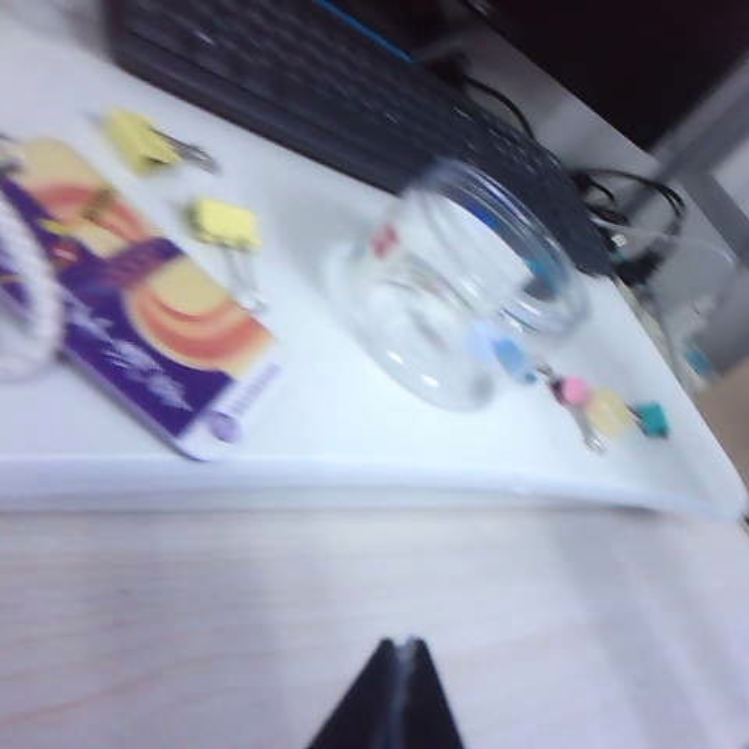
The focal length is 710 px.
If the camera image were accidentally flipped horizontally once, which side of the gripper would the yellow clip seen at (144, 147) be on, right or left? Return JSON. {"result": "right"}
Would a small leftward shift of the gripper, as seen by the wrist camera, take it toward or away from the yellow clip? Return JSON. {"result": "toward"}
